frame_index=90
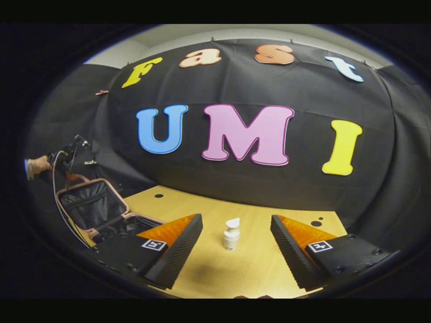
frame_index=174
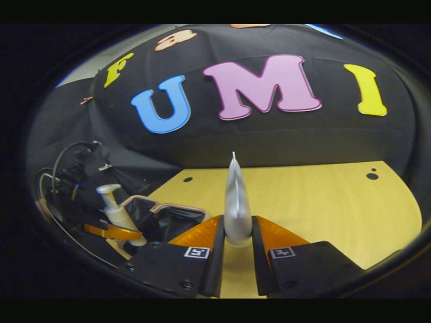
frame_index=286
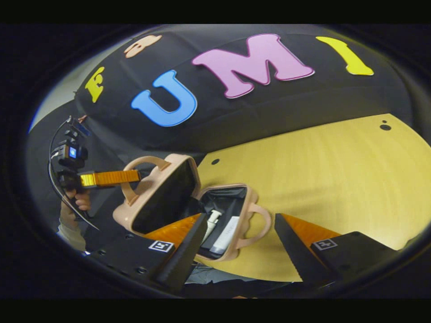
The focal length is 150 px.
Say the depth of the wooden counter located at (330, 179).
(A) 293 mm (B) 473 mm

(A) 293 mm

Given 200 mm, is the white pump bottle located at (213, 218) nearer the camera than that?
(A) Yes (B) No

(B) No

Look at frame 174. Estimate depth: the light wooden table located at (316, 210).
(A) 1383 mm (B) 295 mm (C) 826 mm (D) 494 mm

(B) 295 mm

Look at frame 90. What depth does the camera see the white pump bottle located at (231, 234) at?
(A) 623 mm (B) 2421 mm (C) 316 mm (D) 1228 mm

(C) 316 mm

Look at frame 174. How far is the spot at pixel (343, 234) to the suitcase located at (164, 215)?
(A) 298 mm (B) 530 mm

(B) 530 mm

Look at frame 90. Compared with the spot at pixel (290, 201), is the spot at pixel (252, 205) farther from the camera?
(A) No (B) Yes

(B) Yes

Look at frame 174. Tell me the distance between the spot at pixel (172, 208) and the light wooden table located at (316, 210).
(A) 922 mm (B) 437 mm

(B) 437 mm

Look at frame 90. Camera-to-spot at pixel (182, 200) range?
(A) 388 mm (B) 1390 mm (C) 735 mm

(C) 735 mm

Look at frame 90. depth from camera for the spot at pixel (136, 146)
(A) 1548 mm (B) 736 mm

(B) 736 mm

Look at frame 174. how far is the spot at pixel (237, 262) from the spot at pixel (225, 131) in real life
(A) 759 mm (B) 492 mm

(B) 492 mm

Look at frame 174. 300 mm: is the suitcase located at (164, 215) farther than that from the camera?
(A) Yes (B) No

(A) Yes

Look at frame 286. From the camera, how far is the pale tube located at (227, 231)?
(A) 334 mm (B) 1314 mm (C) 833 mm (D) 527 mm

(A) 334 mm

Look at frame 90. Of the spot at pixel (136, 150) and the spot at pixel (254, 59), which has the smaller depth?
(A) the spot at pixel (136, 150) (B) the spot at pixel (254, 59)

(B) the spot at pixel (254, 59)

